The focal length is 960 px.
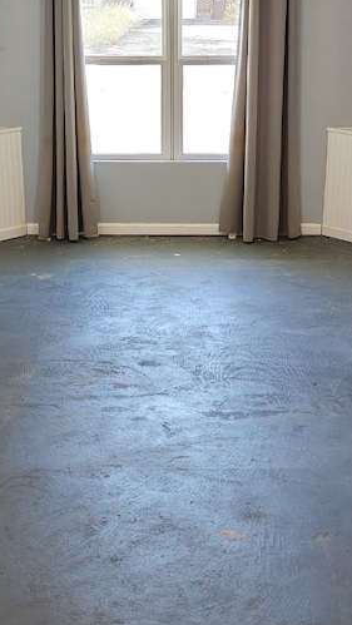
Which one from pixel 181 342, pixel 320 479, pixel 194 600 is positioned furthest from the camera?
pixel 181 342

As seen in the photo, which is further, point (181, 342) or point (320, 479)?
point (181, 342)

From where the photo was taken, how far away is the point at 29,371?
4555mm

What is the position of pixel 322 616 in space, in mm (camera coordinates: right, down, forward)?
(437, 903, 2952)

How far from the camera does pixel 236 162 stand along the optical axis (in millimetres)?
6537

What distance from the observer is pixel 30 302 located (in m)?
5.45

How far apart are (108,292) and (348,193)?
6.48 feet

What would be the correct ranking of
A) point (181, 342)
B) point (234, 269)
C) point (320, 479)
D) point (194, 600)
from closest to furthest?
point (194, 600), point (320, 479), point (181, 342), point (234, 269)

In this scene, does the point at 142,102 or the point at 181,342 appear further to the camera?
the point at 142,102

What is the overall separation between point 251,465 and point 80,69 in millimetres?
3440

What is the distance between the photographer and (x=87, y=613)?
2953mm

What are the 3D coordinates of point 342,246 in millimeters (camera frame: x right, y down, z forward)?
(1142, -460, 6547)

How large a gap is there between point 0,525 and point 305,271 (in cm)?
314

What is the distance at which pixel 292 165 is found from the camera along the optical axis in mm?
6518

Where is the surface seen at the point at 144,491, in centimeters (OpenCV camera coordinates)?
(-11, 65, 357)

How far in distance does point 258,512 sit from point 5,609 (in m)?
0.96

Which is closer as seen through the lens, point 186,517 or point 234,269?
point 186,517

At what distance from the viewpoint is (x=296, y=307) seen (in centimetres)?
538

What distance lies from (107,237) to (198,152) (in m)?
0.88

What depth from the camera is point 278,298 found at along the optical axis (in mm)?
5515

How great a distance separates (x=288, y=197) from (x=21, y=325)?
7.65 feet

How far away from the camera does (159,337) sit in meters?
4.95

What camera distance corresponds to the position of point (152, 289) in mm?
5662
